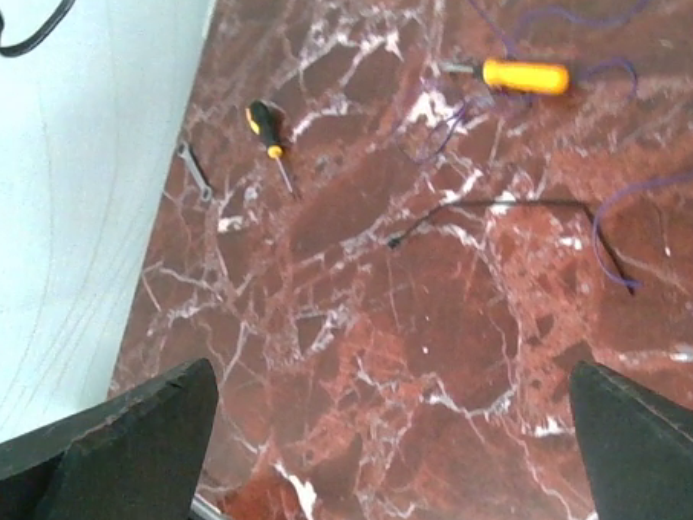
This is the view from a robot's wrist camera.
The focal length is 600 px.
### Out of the spot at (594, 283) and the spot at (263, 303), which one is the farther away?
spot at (263, 303)

### Out of the spot at (311, 421) and the spot at (89, 159), which one is the farther away?
spot at (89, 159)

### Out of the spot at (508, 453) and the spot at (161, 447), which one is the farther away?
spot at (508, 453)

### Estimate the true distance between the spot at (684, 491) and the spot at (311, 421). In centimetres, please. No need to be exact. Number only.
46

